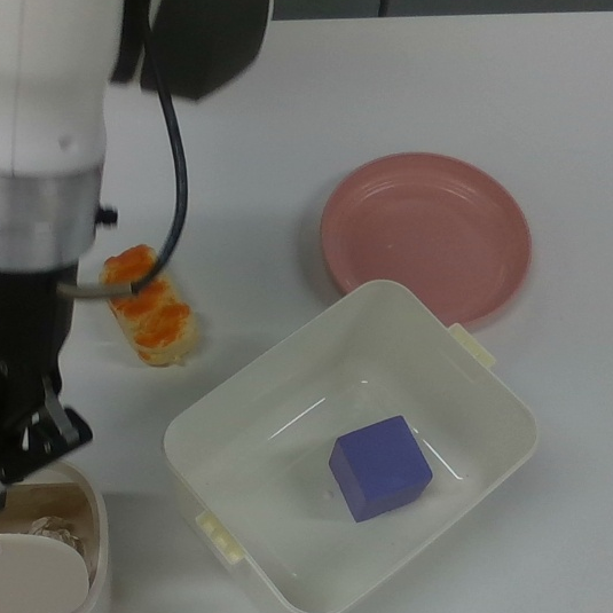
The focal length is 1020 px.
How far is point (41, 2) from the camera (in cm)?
39.8
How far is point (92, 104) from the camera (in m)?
0.444
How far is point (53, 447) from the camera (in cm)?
51.6
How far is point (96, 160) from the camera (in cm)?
46.3
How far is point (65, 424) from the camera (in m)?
0.525
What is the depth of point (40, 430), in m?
0.530
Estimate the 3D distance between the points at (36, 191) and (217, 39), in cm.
12.8
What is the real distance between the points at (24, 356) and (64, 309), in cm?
3.1
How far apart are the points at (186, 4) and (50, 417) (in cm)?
21.2
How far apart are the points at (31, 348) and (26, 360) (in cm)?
0.7
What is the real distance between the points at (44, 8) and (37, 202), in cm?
8.2
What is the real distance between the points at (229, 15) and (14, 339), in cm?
18.7
